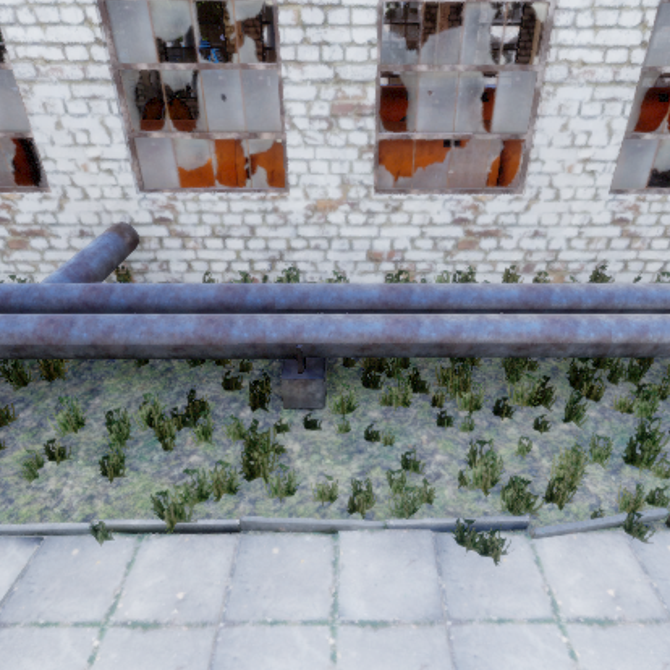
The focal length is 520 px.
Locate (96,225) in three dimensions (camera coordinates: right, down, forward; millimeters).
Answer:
(-4662, -2088, 10630)

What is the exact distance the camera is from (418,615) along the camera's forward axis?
4.37 metres

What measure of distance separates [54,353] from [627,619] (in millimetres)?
7061

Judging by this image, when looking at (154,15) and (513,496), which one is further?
(154,15)

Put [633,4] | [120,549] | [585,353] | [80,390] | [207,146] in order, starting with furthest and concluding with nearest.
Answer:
1. [207,146]
2. [633,4]
3. [80,390]
4. [585,353]
5. [120,549]

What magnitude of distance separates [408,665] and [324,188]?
27.1 ft

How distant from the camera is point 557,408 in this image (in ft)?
23.1

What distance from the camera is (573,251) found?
34.7 ft

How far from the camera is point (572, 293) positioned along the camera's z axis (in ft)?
24.4

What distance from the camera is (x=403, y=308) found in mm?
7495

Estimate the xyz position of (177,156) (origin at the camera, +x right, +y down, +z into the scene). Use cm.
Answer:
(-369, -414, 1284)

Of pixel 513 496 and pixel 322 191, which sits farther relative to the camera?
pixel 322 191

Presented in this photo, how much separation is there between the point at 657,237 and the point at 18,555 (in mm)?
11752

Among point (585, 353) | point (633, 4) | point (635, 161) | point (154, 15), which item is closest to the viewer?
point (585, 353)

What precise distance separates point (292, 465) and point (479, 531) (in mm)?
2298

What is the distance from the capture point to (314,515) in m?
5.44

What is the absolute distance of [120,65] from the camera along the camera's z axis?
9.47 meters

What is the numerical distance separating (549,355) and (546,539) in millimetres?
2502

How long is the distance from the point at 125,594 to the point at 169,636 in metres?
0.66

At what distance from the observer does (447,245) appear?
417 inches

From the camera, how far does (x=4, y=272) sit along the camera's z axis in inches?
439

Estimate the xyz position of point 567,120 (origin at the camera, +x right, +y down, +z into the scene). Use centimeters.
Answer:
(416, -378, 947)

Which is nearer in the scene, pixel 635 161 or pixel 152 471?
pixel 152 471
